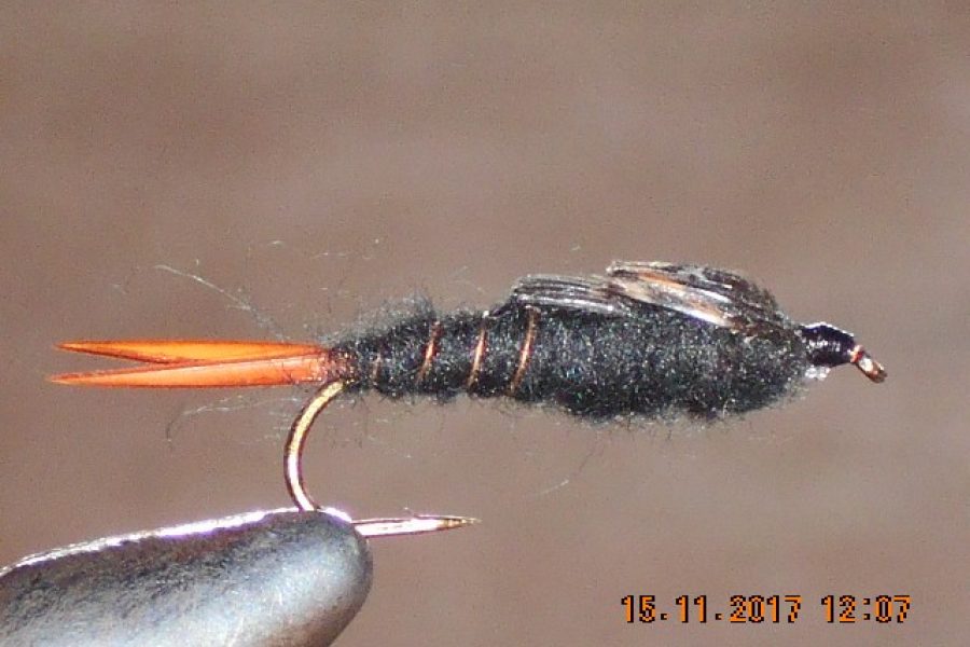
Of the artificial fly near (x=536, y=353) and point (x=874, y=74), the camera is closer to the artificial fly near (x=536, y=353).
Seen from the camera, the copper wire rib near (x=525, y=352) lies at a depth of 4.5 centimetres.
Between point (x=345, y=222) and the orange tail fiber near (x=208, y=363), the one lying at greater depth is point (x=345, y=222).
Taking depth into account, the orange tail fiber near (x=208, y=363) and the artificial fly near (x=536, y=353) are 1.0 centimetres apart.
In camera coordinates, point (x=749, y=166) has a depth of 6.6 centimetres.
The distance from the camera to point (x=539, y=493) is 6.3 centimetres.
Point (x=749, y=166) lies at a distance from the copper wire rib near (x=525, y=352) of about 2.5 centimetres.
